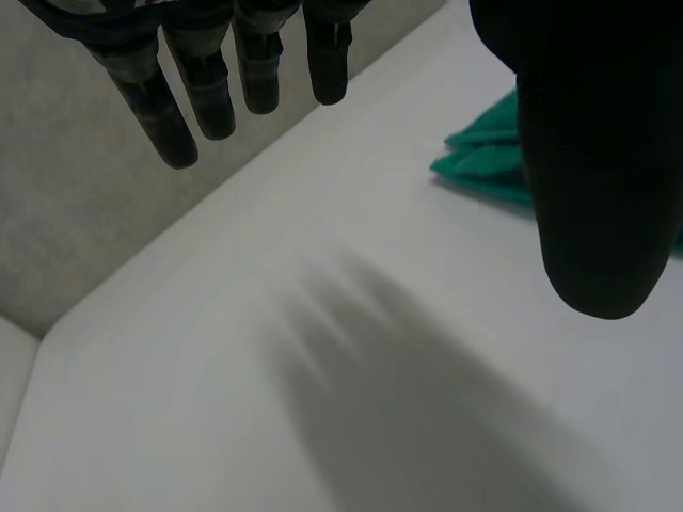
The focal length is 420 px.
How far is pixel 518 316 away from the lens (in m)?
0.258

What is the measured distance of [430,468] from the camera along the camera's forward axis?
228mm

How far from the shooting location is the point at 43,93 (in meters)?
0.505

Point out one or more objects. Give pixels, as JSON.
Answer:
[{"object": "towel", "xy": [490, 149]}]

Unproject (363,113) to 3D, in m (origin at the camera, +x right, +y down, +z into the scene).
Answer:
(0.028, -0.195, 0.559)

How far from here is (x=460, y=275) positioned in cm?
30.3

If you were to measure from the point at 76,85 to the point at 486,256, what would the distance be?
53.1 cm

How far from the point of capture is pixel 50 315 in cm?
59.5

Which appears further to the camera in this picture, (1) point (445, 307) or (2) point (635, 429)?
(1) point (445, 307)

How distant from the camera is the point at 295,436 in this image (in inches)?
11.44

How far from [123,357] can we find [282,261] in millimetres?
203

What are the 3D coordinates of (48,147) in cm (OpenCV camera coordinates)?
(-37.3, -14.2, 52.7)

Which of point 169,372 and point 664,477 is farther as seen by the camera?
point 169,372

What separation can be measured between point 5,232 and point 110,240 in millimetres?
120

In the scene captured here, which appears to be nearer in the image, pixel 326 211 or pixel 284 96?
pixel 326 211

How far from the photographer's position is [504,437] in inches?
8.57

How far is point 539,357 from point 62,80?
0.599 m

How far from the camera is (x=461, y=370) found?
0.839 ft
